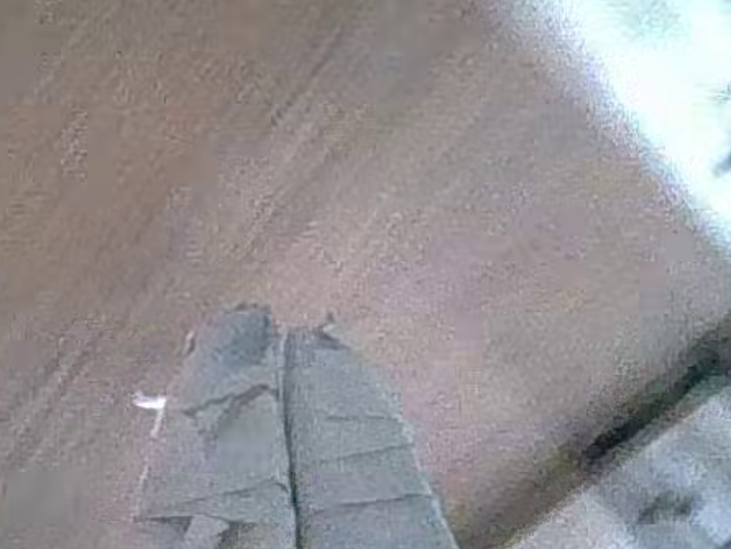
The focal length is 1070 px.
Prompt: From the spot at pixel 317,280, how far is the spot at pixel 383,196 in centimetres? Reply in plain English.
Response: 7.4 cm

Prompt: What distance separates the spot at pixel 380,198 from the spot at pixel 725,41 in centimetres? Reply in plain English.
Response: approx 20.7 cm

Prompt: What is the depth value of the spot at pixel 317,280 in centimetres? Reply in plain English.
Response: 72.6 cm, roughly.

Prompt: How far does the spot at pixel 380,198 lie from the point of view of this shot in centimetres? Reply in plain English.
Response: Maybe 69.2 cm.

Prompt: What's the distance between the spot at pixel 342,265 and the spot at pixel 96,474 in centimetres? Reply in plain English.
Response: About 22.1 cm apart.

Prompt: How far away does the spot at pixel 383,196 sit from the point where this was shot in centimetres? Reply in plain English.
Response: Approximately 69.6 cm.

